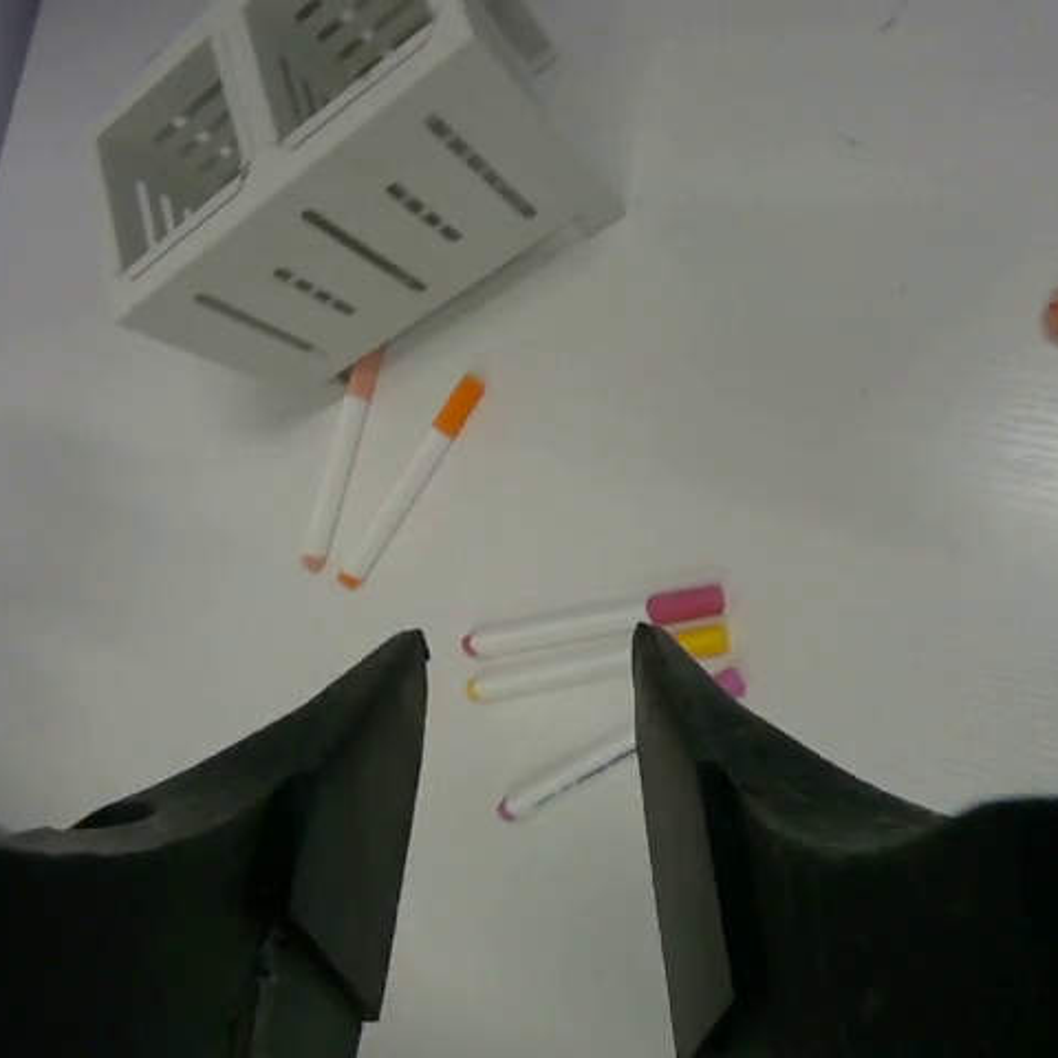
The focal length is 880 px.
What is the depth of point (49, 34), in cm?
64.4
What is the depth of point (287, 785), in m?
0.082
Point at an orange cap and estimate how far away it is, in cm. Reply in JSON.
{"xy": [470, 391], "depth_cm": 41.8}
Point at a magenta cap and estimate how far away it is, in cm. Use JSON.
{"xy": [691, 605], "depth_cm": 35.0}
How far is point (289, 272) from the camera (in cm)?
36.0
